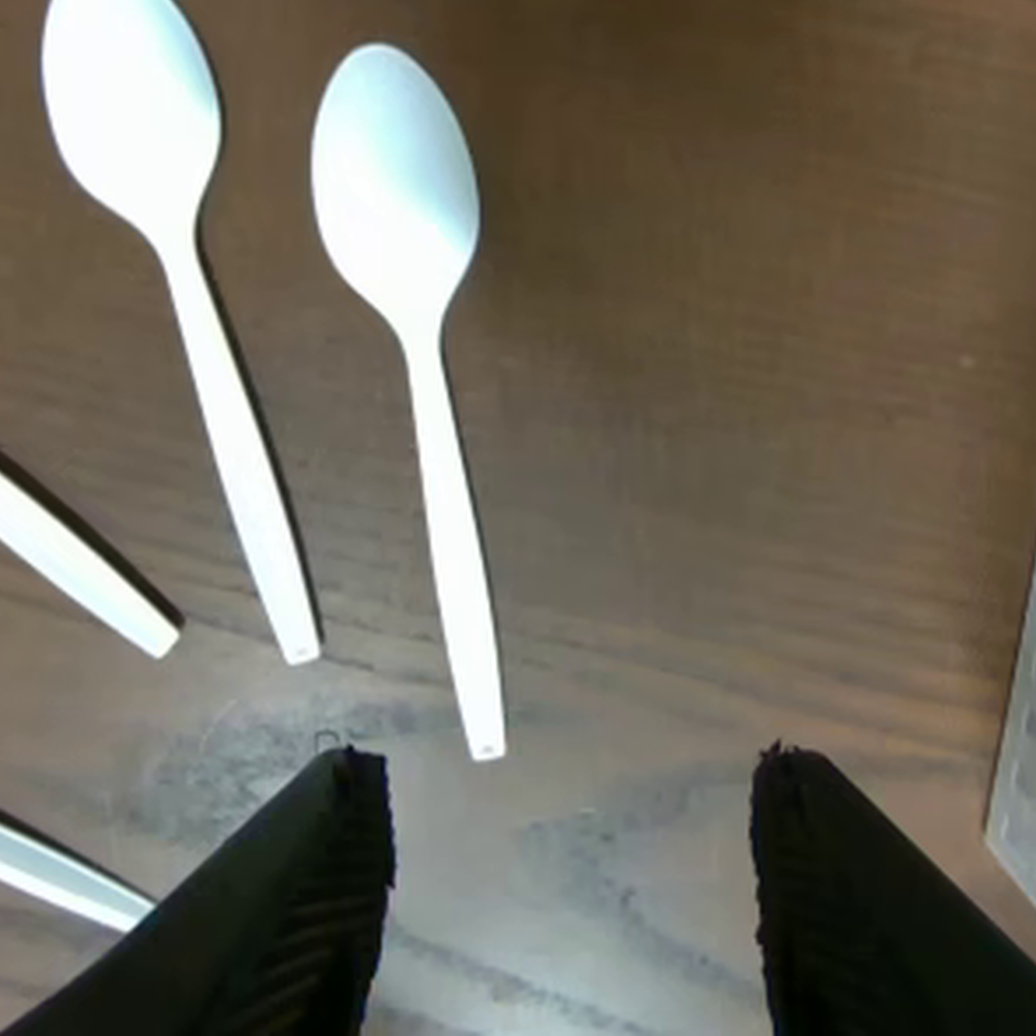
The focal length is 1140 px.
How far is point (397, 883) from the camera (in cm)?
27.5
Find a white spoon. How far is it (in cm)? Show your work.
Location: (397, 190)
Edge pixels: (370, 46), (489, 757)
Span in pixels = √((489 - 370)² + (757 - 46)²) = 721 px
True span ≈ 17.1 cm
Distance = focal length · true span / span in pixels = 1140 · 17.1 / 721 = 27.0 cm
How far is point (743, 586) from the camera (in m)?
0.278
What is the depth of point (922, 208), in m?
0.278
